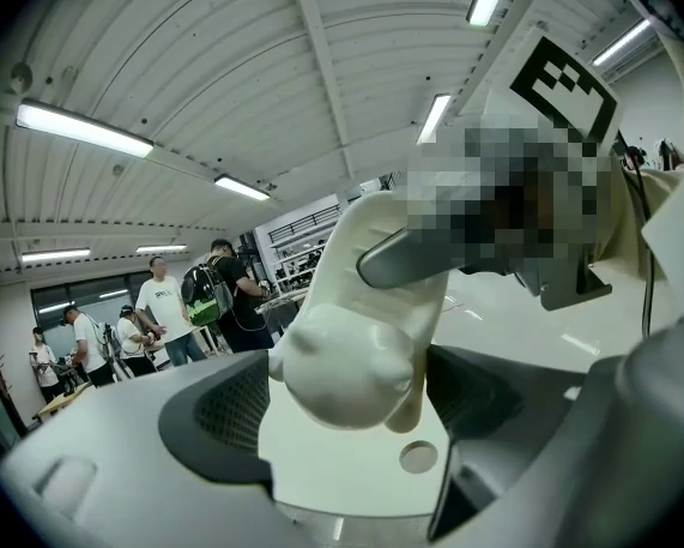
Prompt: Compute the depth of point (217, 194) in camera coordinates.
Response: I'd estimate 259.4 cm.

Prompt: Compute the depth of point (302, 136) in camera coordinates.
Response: I'd estimate 207.6 cm.

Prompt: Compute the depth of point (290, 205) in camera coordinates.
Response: I'd estimate 421.9 cm.

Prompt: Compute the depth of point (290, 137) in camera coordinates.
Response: I'd estimate 201.6 cm.

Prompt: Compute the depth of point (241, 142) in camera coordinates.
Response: I'd estimate 174.1 cm.

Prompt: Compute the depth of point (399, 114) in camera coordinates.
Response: I'd estimate 206.3 cm.

